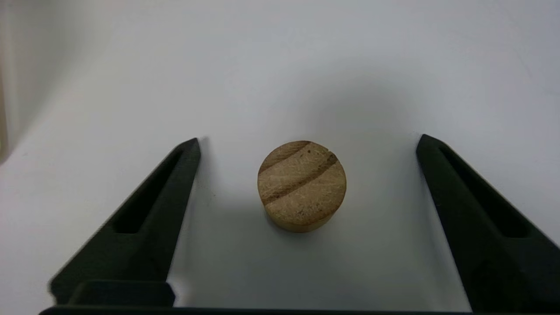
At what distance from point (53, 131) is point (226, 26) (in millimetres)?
102

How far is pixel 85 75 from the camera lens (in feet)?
0.484

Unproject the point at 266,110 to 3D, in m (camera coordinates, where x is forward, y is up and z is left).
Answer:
(0.137, 0.023, 0.008)

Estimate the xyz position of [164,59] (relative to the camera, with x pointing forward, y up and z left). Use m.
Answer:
(0.149, 0.053, 0.062)

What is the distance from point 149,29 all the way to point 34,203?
0.340 ft

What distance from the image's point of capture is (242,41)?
0.496 ft

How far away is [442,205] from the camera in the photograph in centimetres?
9.6

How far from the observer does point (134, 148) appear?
133mm

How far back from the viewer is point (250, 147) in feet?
0.431

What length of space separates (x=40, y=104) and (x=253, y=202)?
0.122m

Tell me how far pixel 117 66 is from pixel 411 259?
6.62 inches

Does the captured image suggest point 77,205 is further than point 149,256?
Yes

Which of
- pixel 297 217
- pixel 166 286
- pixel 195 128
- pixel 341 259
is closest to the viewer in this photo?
pixel 166 286

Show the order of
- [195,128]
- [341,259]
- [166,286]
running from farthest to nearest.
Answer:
[195,128]
[341,259]
[166,286]

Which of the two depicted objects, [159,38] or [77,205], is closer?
[77,205]

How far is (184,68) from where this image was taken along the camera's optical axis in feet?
0.481

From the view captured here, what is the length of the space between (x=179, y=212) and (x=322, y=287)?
62mm

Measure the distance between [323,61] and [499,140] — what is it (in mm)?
90

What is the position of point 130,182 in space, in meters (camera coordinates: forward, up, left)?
(0.128, -0.011, 0.069)

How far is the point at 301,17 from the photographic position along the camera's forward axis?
0.155 meters

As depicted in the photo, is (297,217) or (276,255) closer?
(297,217)

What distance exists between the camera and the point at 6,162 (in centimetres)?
13.3

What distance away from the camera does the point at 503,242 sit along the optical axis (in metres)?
0.069
